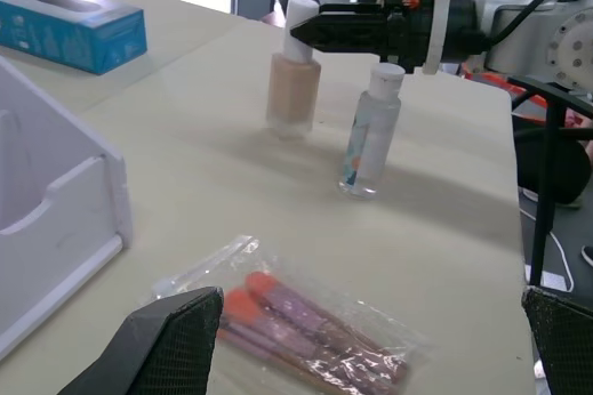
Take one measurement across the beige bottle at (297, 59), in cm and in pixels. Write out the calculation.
Physical span: about 3.7 cm
Edge pixels: (272, 57), (315, 61)
Span in the image = sqrt((315 - 272)^2 + (61 - 57)^2) = 43 px
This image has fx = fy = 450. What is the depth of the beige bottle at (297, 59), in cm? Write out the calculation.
Depth = focal length * physical span / span in the image = 450 * 3.7 / 43 = 38.7 cm
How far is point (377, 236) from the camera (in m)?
0.33
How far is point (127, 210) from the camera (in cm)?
26.4
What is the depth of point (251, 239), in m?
0.31
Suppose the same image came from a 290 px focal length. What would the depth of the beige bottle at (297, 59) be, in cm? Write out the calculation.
Depth = focal length * physical span / span in the image = 290 * 3.7 / 43 = 25.0 cm
